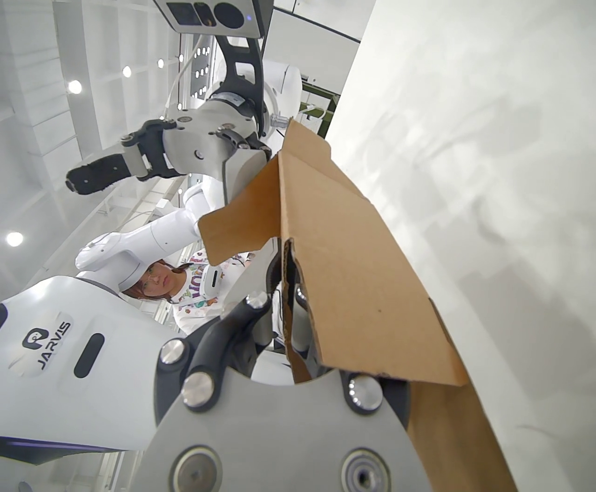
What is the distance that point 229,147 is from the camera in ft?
0.544

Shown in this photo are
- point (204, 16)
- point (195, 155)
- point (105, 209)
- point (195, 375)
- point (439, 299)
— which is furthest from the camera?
point (105, 209)

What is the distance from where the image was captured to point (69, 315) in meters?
0.327

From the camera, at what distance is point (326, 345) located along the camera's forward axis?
6.3cm

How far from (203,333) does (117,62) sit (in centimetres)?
599.3

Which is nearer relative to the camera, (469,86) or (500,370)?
(500,370)

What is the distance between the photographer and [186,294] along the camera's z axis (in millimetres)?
939

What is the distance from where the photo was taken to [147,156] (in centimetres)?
17.1

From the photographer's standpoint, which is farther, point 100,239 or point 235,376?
point 100,239

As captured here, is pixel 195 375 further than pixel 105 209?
No

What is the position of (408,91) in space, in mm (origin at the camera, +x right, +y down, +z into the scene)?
(158, -193, 297)

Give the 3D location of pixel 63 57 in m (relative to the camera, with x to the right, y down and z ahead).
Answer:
(-3.562, -2.669, 3.000)

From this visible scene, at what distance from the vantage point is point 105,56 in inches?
142.45

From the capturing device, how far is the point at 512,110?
163 millimetres

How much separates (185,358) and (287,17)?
1569mm

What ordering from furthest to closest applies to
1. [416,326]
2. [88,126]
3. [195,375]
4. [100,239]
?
[88,126] → [100,239] → [416,326] → [195,375]

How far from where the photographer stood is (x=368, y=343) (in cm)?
6.9

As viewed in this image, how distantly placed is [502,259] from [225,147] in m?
0.226

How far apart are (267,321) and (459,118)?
0.264 metres

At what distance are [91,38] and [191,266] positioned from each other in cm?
486.7

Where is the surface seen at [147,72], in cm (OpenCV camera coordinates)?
(-326.7, -352.5, 471.3)

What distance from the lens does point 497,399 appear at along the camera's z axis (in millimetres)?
139

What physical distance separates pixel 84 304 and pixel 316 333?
0.480 metres
